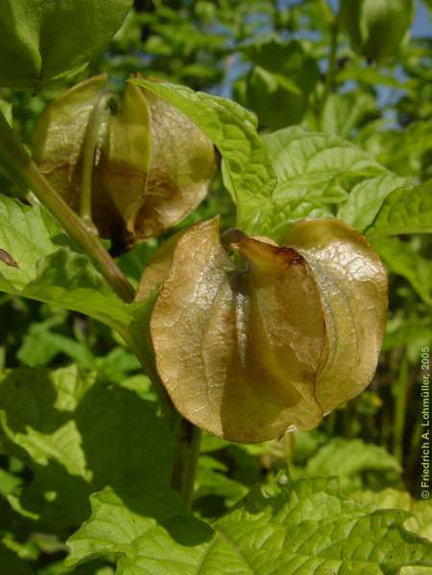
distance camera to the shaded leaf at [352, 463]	266 millimeters.
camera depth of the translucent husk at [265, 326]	145 millimeters.
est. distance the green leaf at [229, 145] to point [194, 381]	32 millimeters.
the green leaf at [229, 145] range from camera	150 millimeters.
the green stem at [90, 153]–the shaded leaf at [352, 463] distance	129 millimeters.
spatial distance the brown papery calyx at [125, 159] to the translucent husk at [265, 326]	37 millimeters.
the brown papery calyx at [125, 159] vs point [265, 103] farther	Point [265, 103].
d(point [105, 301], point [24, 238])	16 millimeters.
